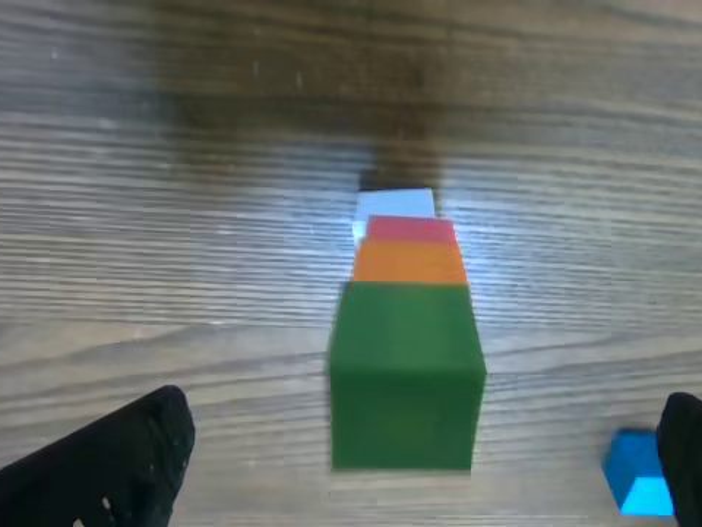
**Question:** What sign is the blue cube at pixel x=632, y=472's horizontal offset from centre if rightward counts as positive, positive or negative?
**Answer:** Positive.

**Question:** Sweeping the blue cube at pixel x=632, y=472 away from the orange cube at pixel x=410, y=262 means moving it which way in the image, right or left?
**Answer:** Right.

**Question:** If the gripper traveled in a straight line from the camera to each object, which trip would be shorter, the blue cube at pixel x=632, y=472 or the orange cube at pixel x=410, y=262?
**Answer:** The orange cube.

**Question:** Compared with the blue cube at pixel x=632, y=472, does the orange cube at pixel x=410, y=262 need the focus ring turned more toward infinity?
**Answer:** No.

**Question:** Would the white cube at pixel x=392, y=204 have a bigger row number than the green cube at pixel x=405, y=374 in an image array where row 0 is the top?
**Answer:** No.

